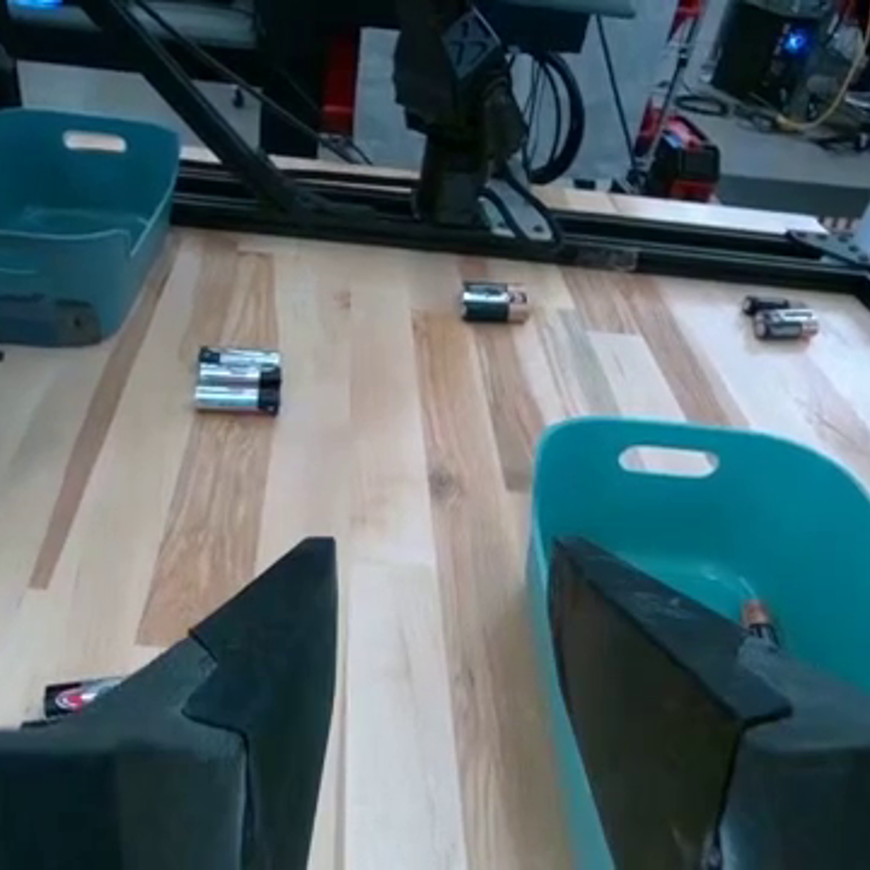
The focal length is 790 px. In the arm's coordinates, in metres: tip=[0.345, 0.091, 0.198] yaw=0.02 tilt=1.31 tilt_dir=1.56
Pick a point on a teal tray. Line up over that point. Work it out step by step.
Teal tray: at (769, 530)
Going straight down, the gripper lands: below the image
Offset right in the image ≈ 0.200 m
Offset up in the image ≈ 0.201 m
Image right, in the arm's axes = (cos(yaw), sin(yaw)) = (cos(0.02), sin(0.02)) = (1.000, 0.020)
Image up, in the arm's axes = (-sin(yaw), cos(yaw)) = (-0.020, 1.000)
Move = offset right × image right + offset up × image up = 0.200 × (1.000, 0.020) + 0.201 × (-0.020, 1.000) = (0.196, 0.205) m
New position = tip + move = (0.345, 0.091) + (0.196, 0.205) = (0.541, 0.296) m
Distance to move = √(0.196² + 0.205²) = 0.284 m
Lined up before the move (within 0.02 m)? 0.284 ≥ 0.02, so no
